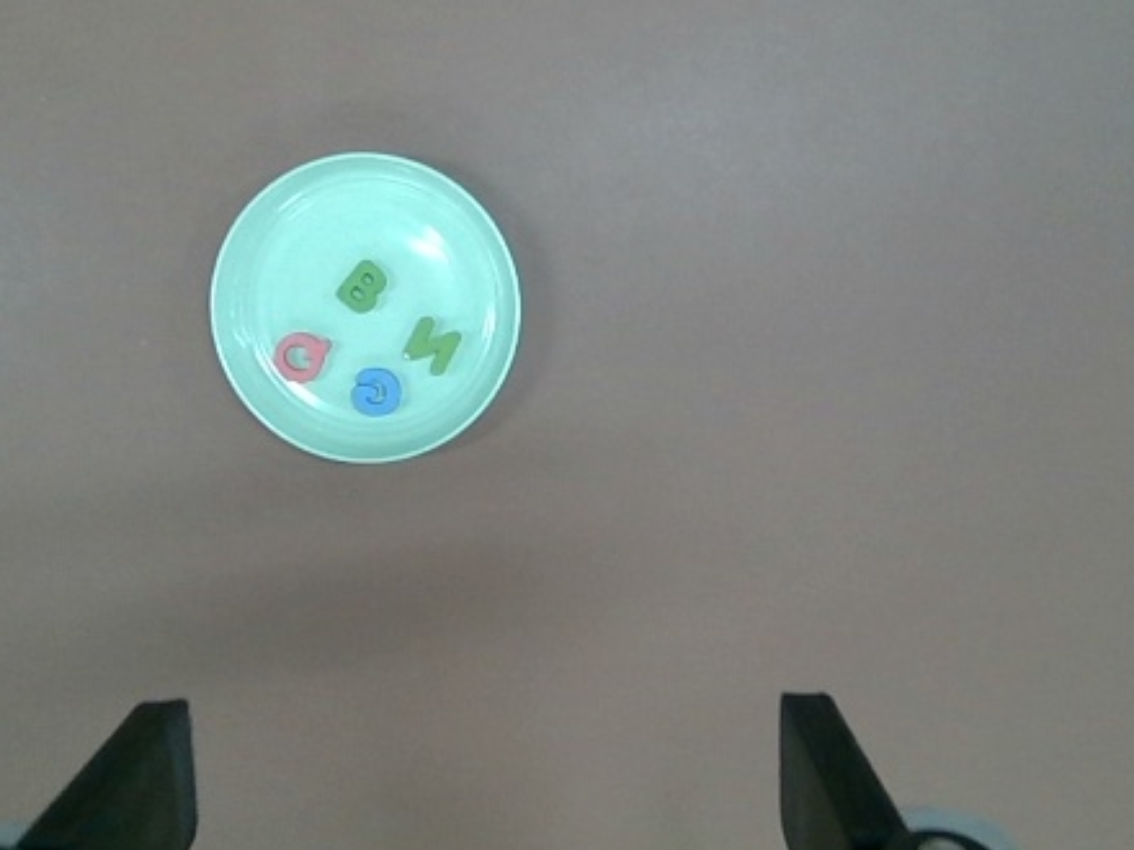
Prompt: The mint plate — how wide is it in reality? Report lengths in metres. Format: JSON
Response: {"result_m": 0.200}

Prompt: How far into the scene is the mint plate, counting from the camera? Report lengths in metres. Format: JSON
Response: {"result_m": 0.650}

